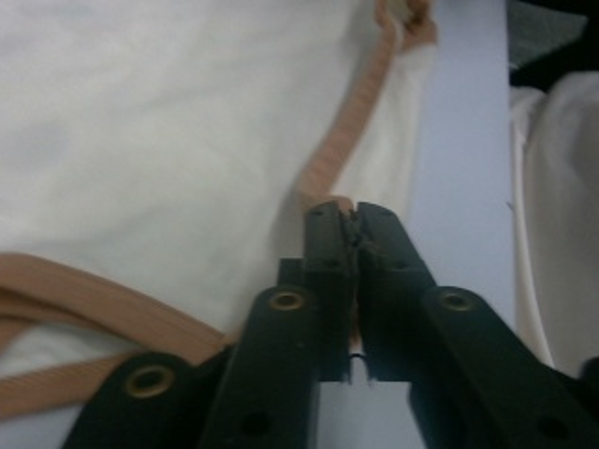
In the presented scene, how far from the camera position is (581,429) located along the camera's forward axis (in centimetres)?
4.6

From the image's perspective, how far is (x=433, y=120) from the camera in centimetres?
17.7

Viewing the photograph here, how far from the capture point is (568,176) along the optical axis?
202mm

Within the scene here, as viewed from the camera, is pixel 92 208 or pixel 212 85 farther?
pixel 212 85

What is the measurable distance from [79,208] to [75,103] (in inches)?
1.79

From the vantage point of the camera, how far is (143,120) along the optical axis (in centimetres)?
15.2

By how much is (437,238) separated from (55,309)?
0.121 meters

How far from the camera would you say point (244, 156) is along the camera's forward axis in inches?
5.95

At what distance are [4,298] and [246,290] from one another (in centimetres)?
6.1

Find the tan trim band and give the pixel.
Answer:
[339, 143]

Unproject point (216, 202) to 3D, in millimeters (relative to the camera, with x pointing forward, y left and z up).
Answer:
(140, 28, 7)

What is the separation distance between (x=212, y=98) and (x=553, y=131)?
0.187 meters

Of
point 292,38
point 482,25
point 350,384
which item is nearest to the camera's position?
point 350,384

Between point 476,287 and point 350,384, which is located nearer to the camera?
point 350,384

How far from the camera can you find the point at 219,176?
0.476 ft

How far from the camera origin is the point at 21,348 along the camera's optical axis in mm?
102

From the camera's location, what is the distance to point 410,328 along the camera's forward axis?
0.074 meters

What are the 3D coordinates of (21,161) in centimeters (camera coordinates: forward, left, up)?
(13.6, 9.2, 2.1)

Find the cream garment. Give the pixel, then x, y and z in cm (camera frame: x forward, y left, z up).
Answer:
(102,131), at (14.7, 7.1, 3.3)
